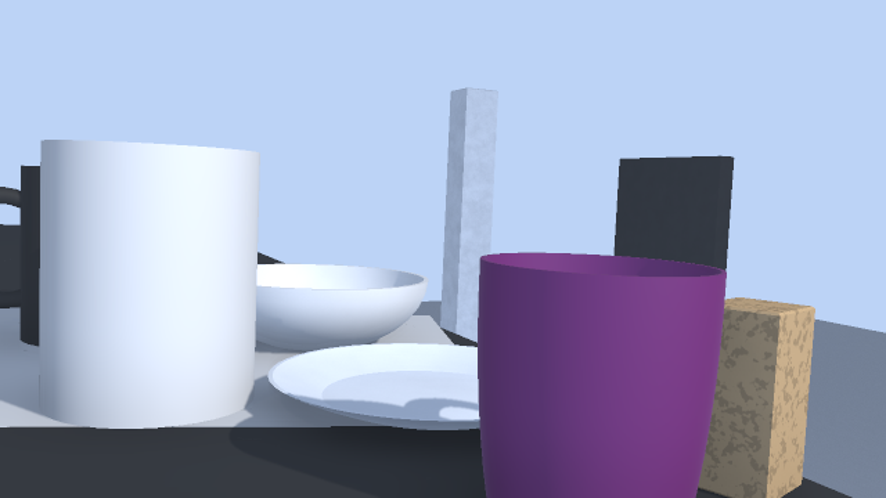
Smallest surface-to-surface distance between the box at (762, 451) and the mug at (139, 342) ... 18.8 cm
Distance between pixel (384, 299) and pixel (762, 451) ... 24.2 cm
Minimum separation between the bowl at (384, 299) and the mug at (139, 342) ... 1.7 cm
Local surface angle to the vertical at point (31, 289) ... 0 deg
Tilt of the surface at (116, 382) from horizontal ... 90 deg
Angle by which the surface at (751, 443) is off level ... 90 deg
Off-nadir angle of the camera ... 86 deg
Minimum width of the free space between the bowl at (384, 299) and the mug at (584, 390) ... 16.9 cm
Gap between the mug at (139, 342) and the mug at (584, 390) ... 12.5 cm
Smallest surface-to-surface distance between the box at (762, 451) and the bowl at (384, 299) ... 21.1 cm
